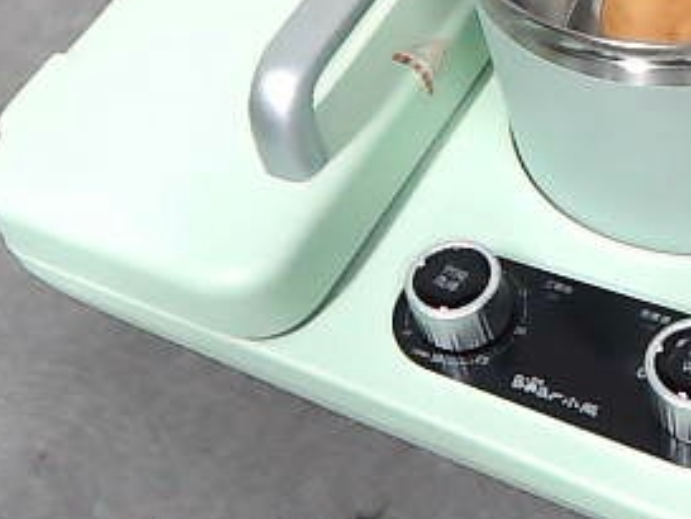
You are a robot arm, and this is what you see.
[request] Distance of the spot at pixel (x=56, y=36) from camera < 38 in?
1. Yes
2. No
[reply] 1. Yes
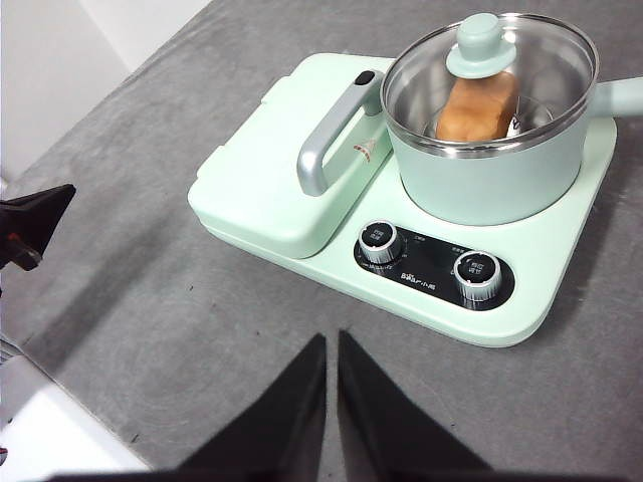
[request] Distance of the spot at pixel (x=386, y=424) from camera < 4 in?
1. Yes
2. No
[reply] 1. Yes
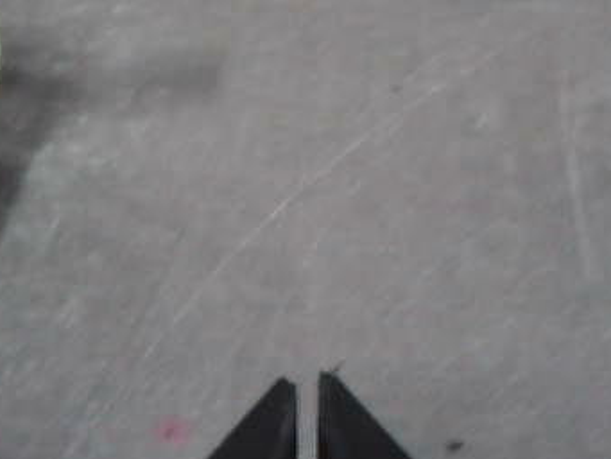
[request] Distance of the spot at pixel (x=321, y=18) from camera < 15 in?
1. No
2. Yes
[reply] 1. No
